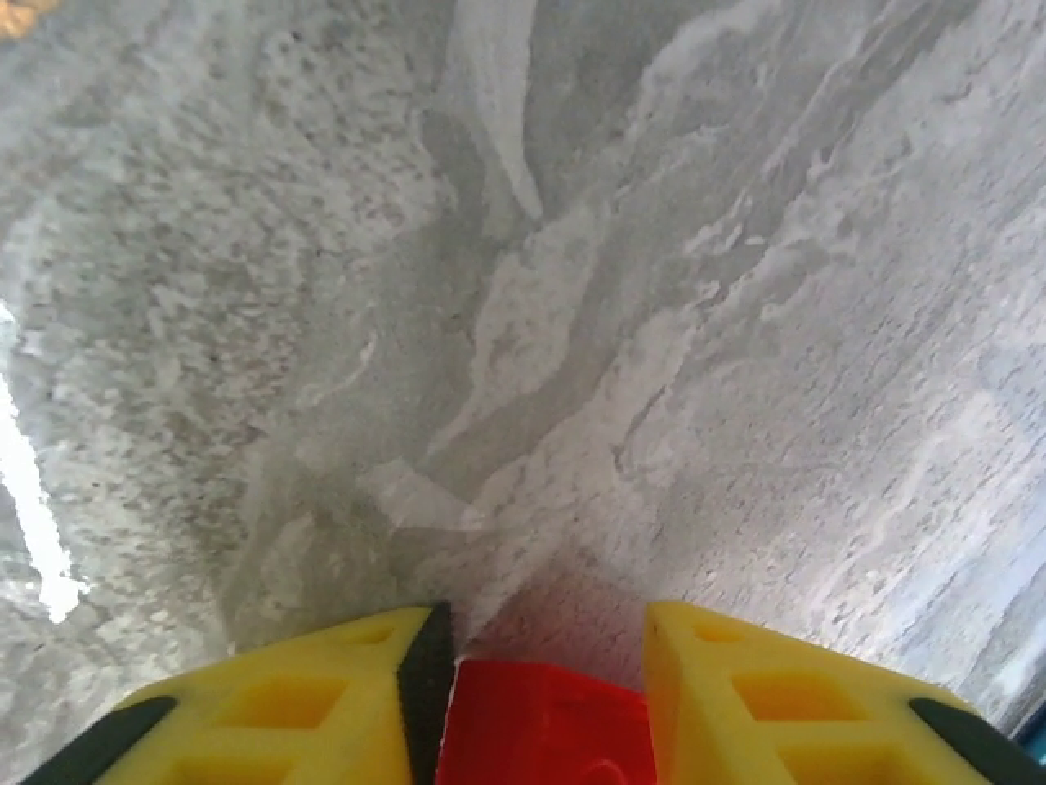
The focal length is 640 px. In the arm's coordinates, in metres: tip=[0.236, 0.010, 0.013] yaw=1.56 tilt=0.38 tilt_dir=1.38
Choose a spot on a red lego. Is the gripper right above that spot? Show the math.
Red lego: pixel (528, 723)
Spot straight below the gripper: (530, 616)
Error right in the image ≈ -0.005 m
Error up in the image ≈ -0.011 m
Image right, in the arm's axes = (cos(yaw), sin(yaw)) = (cos(1.56), sin(1.56)) = (0.011, 1.000)
Image up, in the arm's axes = (-sin(yaw), cos(yaw)) = (-1.000, 0.011)
Move = error right × image right + error up × image up = -0.005 × (0.011, 1.000) + (-0.011) × (-1.000, 0.011) = (0.011, -0.005) m
New position = tip + move = (0.236, 0.010) + (0.011, -0.005) = (0.247, 0.005) m
Length of the move = √(0.011² + (-0.005)²) = 0.012 m
Lined up (within 0.02 m)? 0.012 < 0.02, so yes
